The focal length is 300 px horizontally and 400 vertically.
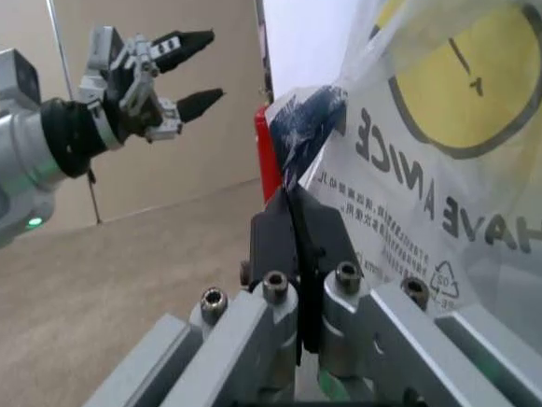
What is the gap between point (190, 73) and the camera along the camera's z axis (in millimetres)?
2103

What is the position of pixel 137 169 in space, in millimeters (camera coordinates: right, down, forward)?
(-952, -183, 2109)

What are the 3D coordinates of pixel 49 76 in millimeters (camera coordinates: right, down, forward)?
(-1450, -626, 1891)

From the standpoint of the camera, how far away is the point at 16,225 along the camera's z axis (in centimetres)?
31.3

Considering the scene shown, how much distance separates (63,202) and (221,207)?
1140 mm

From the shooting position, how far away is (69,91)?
6.389ft

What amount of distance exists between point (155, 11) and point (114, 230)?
3.700 ft

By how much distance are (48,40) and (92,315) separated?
1578 mm

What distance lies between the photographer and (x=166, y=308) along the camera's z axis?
0.98 meters

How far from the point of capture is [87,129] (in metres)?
0.31

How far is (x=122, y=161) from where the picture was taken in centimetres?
207.4

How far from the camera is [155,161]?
2.13m

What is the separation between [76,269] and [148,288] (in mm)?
574

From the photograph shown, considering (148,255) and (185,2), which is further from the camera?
(185,2)

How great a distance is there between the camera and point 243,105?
2.25 m

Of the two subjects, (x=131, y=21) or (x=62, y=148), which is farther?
(x=131, y=21)

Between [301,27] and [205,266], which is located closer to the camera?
[301,27]
